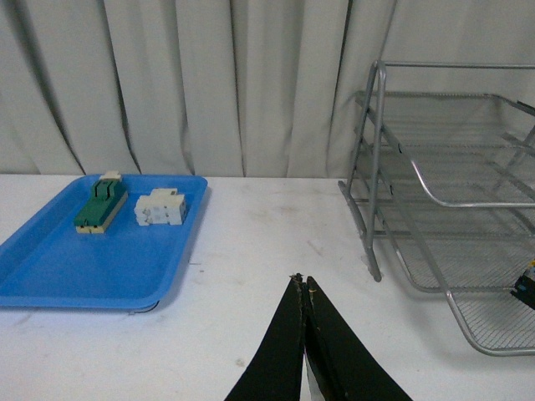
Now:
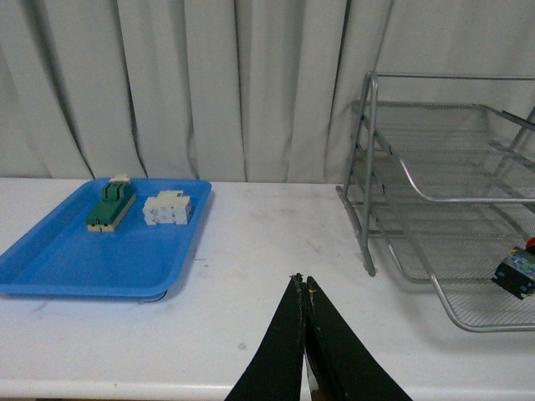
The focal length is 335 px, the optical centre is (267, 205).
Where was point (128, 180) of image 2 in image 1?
[119, 177]
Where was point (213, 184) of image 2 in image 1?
[209, 180]
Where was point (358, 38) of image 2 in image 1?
[363, 23]
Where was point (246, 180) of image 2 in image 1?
[244, 174]
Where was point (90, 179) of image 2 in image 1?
[80, 175]
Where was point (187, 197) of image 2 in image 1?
[181, 195]
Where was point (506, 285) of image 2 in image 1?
[526, 299]
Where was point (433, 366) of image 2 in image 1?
[445, 384]
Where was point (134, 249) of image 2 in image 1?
[125, 253]
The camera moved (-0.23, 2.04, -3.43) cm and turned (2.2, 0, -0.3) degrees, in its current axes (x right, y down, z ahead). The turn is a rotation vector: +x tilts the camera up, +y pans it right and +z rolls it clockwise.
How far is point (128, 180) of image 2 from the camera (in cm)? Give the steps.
In image 1: (119, 177)
Lens distortion: small
With the camera's turn undone = (119, 177) rotated by (-2.2, 0, 0.3) degrees = (119, 189)
Parallax in x = 119 - 128 = -9 px, too small to triangulate
Depth: about 66.6 cm
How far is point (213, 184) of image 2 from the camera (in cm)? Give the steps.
In image 1: (209, 180)
Lens distortion: small
With the camera's turn undone = (209, 180) rotated by (-2.2, 0, 0.3) degrees = (209, 193)
Parallax in y = 193 - 184 = 9 px, too small to triangulate
Depth: about 75.1 cm
